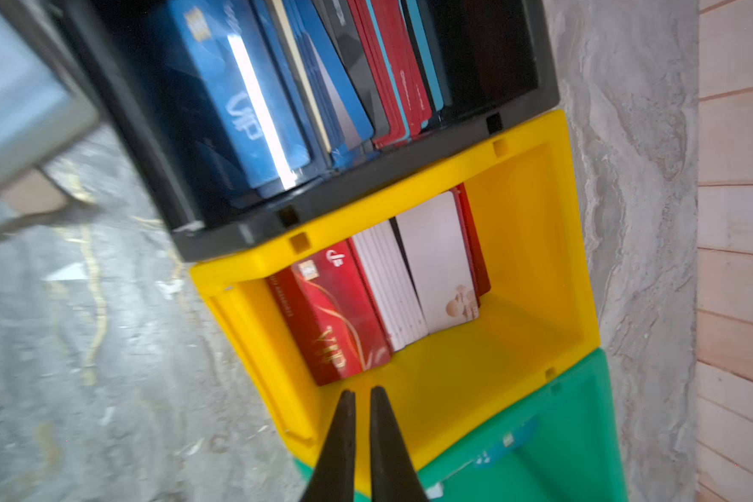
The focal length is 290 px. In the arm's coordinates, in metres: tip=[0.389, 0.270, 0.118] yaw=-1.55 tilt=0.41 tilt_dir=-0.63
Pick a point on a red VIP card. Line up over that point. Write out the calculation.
Red VIP card: pixel (337, 326)
Spot straight below the gripper: (322, 308)
Error right in the image ≈ 0.009 m
Error up in the image ≈ -0.012 m
Image right, in the arm's axes = (cos(yaw), sin(yaw)) = (cos(-1.55), sin(-1.55)) = (0.021, -1.000)
Image up, in the arm's axes = (-sin(yaw), cos(yaw)) = (1.000, 0.021)
Move = error right × image right + error up × image up = 0.009 × (0.021, -1.000) + (-0.012) × (1.000, 0.021) = (-0.012, -0.009) m
Goal = tip + move = (0.389, 0.270) + (-0.012, -0.009) = (0.377, 0.261) m
Distance to move = √((-0.012)² + (-0.009)²) = 0.015 m
Lined up before the move (within 0.02 m)? 0.015 < 0.02, so yes
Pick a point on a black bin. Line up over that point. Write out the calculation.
Black bin: pixel (235, 234)
Spot straight below the gripper: (322, 308)
Error right in the image ≈ -0.038 m
Error up in the image ≈ 0.052 m
Image right, in the arm's axes = (cos(yaw), sin(yaw)) = (cos(-1.55), sin(-1.55)) = (0.021, -1.000)
Image up, in the arm's axes = (-sin(yaw), cos(yaw)) = (1.000, 0.021)
Move = error right × image right + error up × image up = -0.038 × (0.021, -1.000) + 0.052 × (1.000, 0.021) = (0.051, 0.039) m
Goal = tip + move = (0.389, 0.270) + (0.051, 0.039) = (0.440, 0.309) m
Distance to move = √(0.051² + 0.039²) = 0.064 m
Lined up before the move (within 0.02 m)? 0.064 ≥ 0.02, so no
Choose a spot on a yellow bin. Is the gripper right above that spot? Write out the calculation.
Yellow bin: pixel (523, 256)
Spot straight below the gripper: (322, 308)
Error right in the image ≈ 0.113 m
Error up in the image ≈ 0.033 m
Image right, in the arm's axes = (cos(yaw), sin(yaw)) = (cos(-1.55), sin(-1.55)) = (0.021, -1.000)
Image up, in the arm's axes = (-sin(yaw), cos(yaw)) = (1.000, 0.021)
Move = error right × image right + error up × image up = 0.113 × (0.021, -1.000) + 0.033 × (1.000, 0.021) = (0.035, -0.112) m
Goal = tip + move = (0.389, 0.270) + (0.035, -0.112) = (0.424, 0.158) m
Distance to move = √(0.035² + (-0.112)²) = 0.117 m
Lined up (within 0.02 m)? 0.117 ≥ 0.02, so no
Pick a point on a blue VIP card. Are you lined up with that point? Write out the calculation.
Blue VIP card: pixel (245, 110)
Spot straight below the gripper: (322, 308)
Error right in the image ≈ -0.038 m
Error up in the image ≈ 0.106 m
Image right, in the arm's axes = (cos(yaw), sin(yaw)) = (cos(-1.55), sin(-1.55)) = (0.021, -1.000)
Image up, in the arm's axes = (-sin(yaw), cos(yaw)) = (1.000, 0.021)
Move = error right × image right + error up × image up = -0.038 × (0.021, -1.000) + 0.106 × (1.000, 0.021) = (0.105, 0.040) m
Goal = tip + move = (0.389, 0.270) + (0.105, 0.040) = (0.494, 0.310) m
Distance to move = √(0.105² + 0.040²) = 0.112 m
Lined up (within 0.02 m)? 0.112 ≥ 0.02, so no
